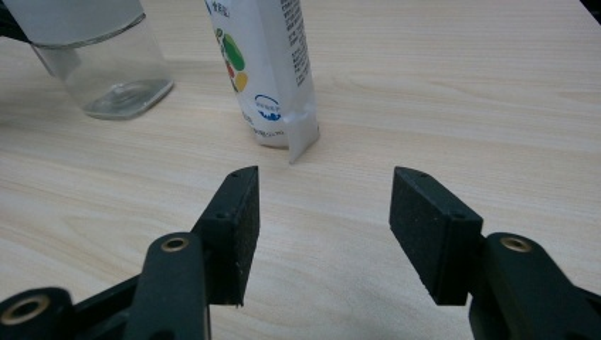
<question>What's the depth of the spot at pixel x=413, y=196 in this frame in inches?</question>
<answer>Around 3.4 in</answer>
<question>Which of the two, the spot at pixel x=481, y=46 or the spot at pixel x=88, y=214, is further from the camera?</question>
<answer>The spot at pixel x=481, y=46</answer>
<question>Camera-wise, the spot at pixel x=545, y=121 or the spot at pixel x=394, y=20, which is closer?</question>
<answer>The spot at pixel x=545, y=121</answer>
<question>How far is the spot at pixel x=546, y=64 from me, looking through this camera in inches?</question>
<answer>Around 9.9 in</answer>
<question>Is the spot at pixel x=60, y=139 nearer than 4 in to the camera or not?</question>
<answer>No</answer>
